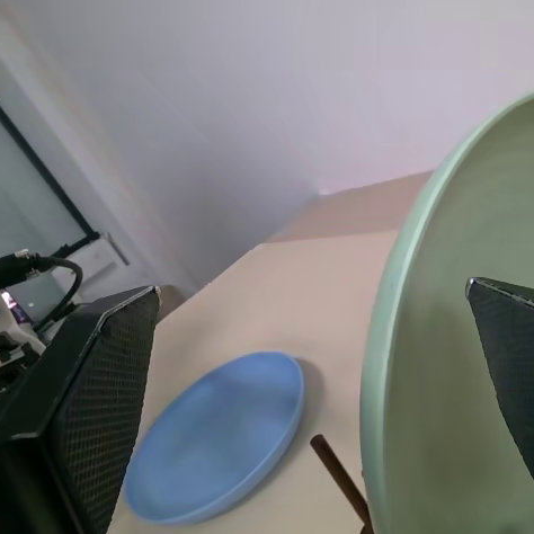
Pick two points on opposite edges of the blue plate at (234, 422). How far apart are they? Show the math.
Physical span ≈ 18.4 cm
Edge pixels: (141, 517), (295, 362)
Apparent span = √((295 - 141)² + (517 - 362)²) = 218 px
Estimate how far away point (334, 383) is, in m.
0.405
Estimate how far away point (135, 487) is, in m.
0.398
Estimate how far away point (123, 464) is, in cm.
7.8
